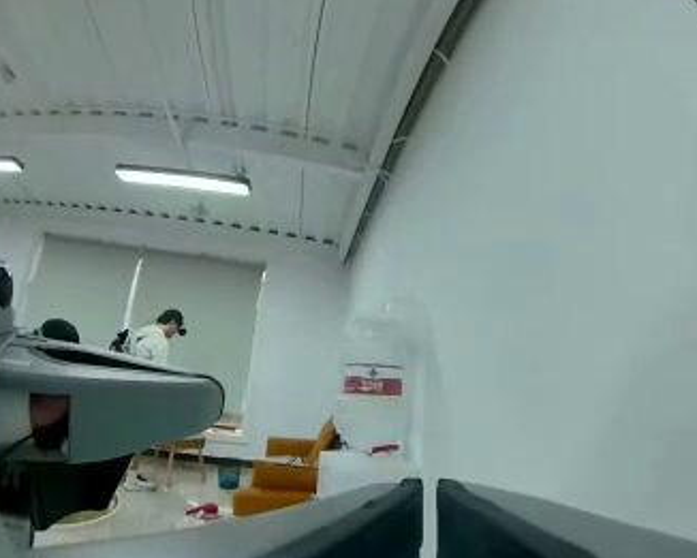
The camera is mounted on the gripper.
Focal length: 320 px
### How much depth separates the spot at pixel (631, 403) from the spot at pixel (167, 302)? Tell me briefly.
Roughly 3.925 meters.

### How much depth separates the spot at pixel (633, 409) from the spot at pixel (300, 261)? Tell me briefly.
Roughly 4.092 meters.

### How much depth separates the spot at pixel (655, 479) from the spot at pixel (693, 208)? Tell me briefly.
Roughly 0.032 meters.

